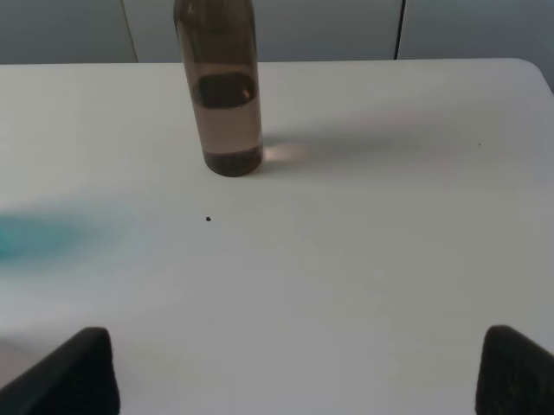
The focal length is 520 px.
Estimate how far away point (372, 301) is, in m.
0.414
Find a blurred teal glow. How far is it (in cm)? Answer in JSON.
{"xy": [52, 236], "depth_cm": 48.0}
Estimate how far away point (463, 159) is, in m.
0.516
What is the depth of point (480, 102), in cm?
57.4
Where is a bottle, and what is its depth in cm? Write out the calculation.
Location: (227, 96)
Endpoints: (189, 89), (258, 84)
Size in the image = √((258 - 189)² + (89 - 84)²) = 69 px
True size ≈ 6.1 cm
Distance from the camera = focal length · true size / size in the image = 520 · 6.1 / 69 = 46.0 cm
